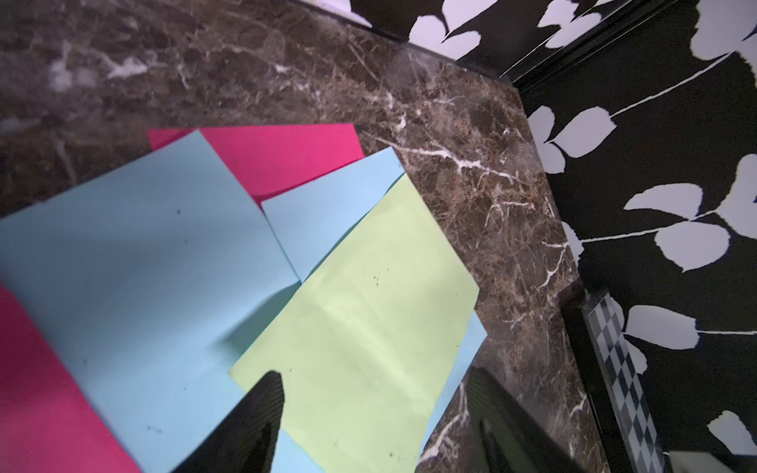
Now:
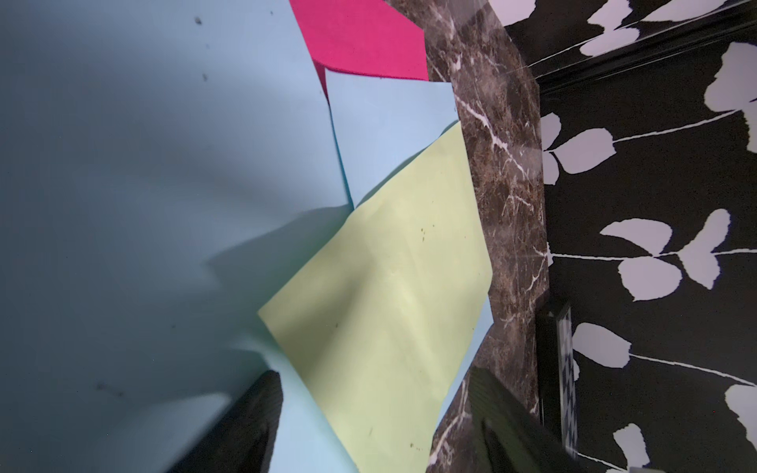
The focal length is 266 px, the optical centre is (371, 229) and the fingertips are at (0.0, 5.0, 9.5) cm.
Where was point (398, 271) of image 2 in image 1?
[354, 316]
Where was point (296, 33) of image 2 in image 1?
[236, 186]
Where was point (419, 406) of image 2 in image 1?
[397, 422]
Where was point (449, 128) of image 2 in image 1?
[394, 184]
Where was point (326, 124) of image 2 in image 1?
[269, 235]
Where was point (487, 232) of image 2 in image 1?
[466, 247]
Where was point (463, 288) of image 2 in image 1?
[436, 312]
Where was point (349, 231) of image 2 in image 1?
[299, 301]
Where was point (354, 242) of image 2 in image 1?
[304, 307]
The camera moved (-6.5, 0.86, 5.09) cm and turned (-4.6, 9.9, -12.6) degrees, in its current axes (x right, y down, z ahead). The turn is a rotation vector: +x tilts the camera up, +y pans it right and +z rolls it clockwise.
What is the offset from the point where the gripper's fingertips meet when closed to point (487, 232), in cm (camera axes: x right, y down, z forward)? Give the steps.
In image 1: (466, 247)
Lens distortion: small
With the camera's turn undone = (466, 247) rotated by (4.6, -9.9, 12.6) degrees = (413, 240)
Disparity in x = 413 − 487 = -74 px
Pixels from centre = 413 − 371 = 42 px
Depth = (focal length × move right − pixels from centre × move ahead) ÷ disparity = (266 × (-6.5) − 42 × 5.09) ÷ (-74) = (-1729 − 213.78) ÷ (-74) = -1942.78 ÷ (-74) = 26.3 cm
Right of the camera = (x − centre x) × depth ÷ focal length = (487 − 371) × 26.3 ÷ 266 = 11.5 cm
Down from the camera = (y − centre y) × depth ÷ focal length = (232 − 229) × 26.3 ÷ 266 = 0.3 cm
From the fingertips = (right, down, depth) − fingertips = (11.5, 0.3, 26.3) − (0.0, 5.0, 9.5) = (11.5, -4.7, 16.8) cm
Would closing now pinch that exact spot? no
